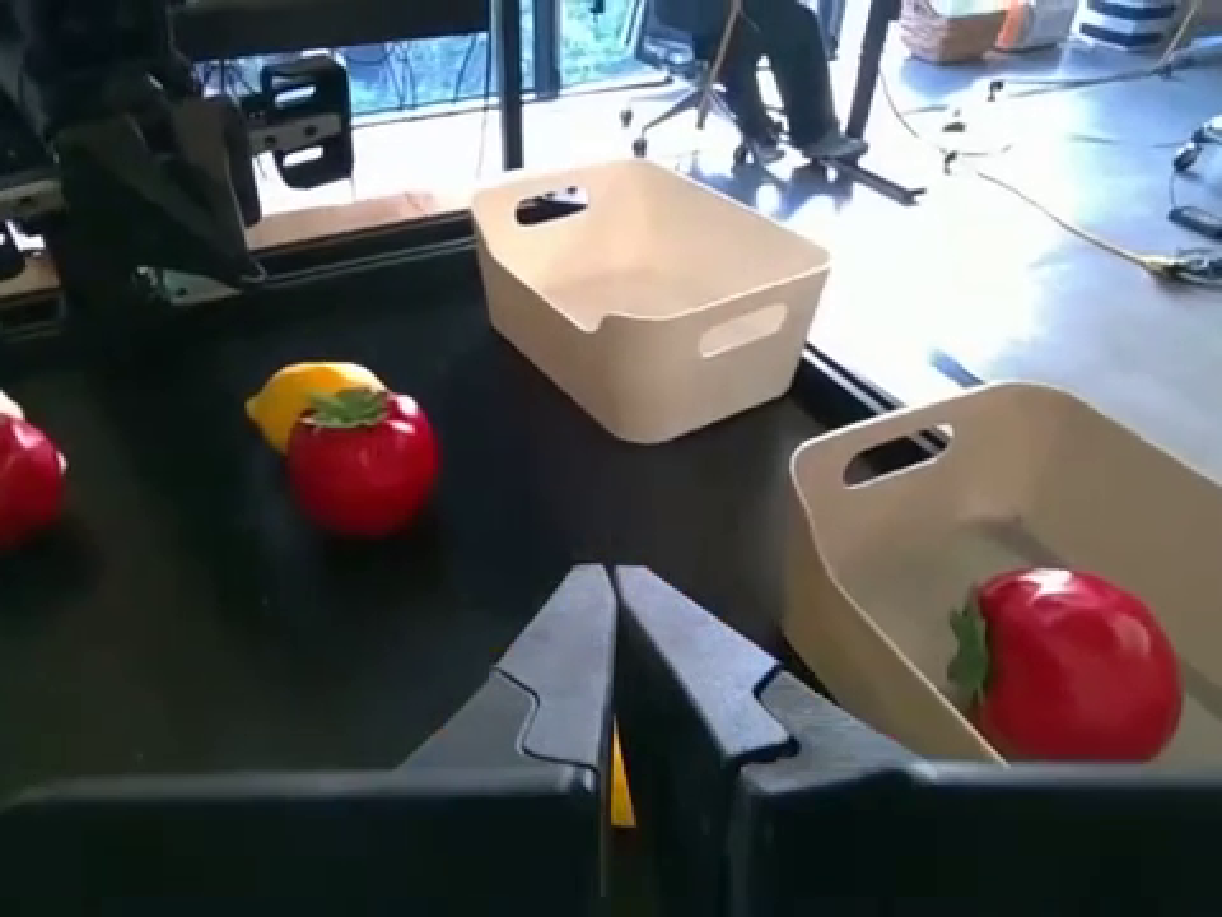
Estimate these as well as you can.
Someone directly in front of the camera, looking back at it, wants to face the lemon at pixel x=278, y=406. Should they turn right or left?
Right

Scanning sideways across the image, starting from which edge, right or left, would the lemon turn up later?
Right

